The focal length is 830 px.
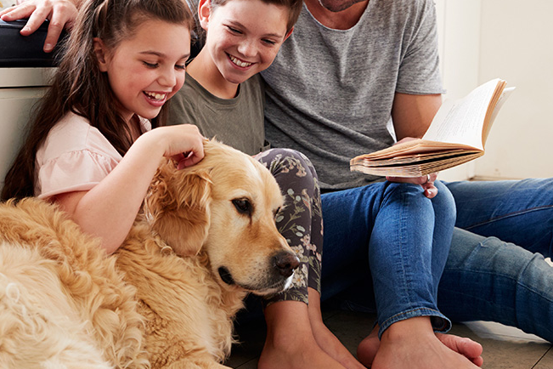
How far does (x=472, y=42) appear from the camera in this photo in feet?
15.4

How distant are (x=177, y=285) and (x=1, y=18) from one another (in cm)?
71

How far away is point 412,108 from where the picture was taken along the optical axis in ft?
7.51

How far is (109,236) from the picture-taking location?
151 centimetres

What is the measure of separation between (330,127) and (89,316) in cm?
102

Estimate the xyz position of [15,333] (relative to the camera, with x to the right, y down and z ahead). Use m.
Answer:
(-0.37, 0.21, 1.18)

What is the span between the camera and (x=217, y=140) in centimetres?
192

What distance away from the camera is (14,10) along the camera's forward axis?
5.76 feet

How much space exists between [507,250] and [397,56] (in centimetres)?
58

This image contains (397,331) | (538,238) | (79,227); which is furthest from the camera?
(538,238)

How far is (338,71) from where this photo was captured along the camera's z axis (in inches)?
88.2

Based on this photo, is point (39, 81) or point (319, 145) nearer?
point (39, 81)

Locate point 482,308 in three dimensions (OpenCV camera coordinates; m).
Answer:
(0.50, 0.30, 2.10)

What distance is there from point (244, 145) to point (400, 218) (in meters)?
0.43

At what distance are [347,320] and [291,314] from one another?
0.58 m

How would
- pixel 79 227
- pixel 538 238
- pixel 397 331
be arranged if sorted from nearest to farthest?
pixel 79 227, pixel 397 331, pixel 538 238

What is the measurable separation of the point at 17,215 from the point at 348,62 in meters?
1.12

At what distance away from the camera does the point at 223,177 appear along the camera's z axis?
1.61 metres

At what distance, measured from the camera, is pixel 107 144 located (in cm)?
163

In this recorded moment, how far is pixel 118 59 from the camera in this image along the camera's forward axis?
5.45 ft

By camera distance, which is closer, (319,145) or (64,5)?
(64,5)

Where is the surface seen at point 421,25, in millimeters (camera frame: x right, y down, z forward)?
(400, -440, 2301)

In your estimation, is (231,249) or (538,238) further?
(538,238)
